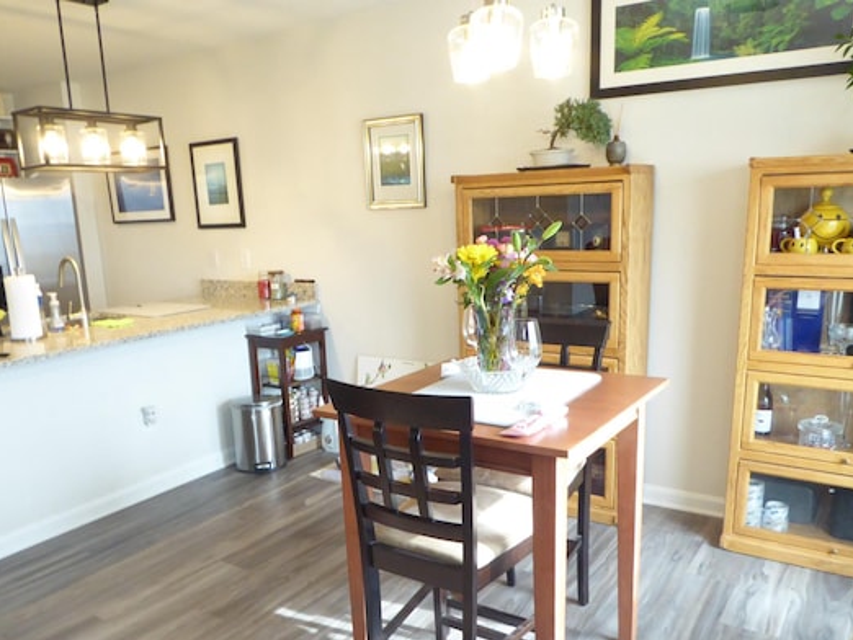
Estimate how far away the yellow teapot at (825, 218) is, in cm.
268.4
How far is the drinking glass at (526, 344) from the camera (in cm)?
216.8
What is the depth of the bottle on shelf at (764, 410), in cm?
294.1
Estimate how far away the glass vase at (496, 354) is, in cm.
213.5
